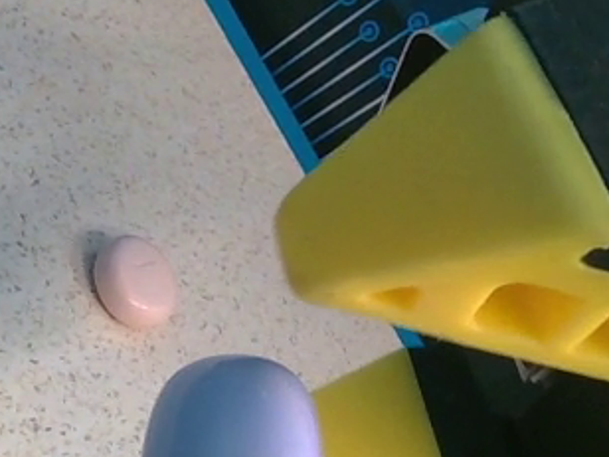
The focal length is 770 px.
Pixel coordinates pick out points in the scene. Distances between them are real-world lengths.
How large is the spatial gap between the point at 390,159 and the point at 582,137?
0.070 feet

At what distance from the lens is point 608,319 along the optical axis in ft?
0.322

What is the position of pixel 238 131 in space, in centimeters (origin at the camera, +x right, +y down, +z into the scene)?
(-5.2, -7.4, 59.5)

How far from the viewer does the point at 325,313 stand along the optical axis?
57.1cm

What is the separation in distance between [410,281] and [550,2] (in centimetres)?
4.0

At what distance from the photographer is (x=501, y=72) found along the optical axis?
0.093 meters

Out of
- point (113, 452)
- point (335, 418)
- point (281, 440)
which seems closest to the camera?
point (281, 440)

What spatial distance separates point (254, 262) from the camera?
520 mm

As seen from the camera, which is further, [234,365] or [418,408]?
[418,408]

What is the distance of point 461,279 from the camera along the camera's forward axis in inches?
3.48

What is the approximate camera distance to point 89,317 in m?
0.363

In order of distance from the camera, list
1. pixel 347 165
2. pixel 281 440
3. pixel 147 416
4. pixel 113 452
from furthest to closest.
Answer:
1. pixel 147 416
2. pixel 113 452
3. pixel 347 165
4. pixel 281 440

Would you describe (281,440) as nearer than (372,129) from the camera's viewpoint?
Yes

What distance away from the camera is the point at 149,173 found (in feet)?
1.531

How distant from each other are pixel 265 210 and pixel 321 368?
0.124 m

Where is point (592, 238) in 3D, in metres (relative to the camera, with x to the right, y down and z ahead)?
(0.029, 0.001, 0.081)

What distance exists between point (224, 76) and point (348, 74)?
0.132m

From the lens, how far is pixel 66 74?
1.460ft

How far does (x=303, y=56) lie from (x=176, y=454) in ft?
2.184

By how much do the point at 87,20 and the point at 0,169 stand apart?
0.168 meters

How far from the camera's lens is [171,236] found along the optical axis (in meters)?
0.454

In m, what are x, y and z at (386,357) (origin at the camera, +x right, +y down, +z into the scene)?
(0.020, 0.032, 0.194)

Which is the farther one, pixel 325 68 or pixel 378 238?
pixel 325 68
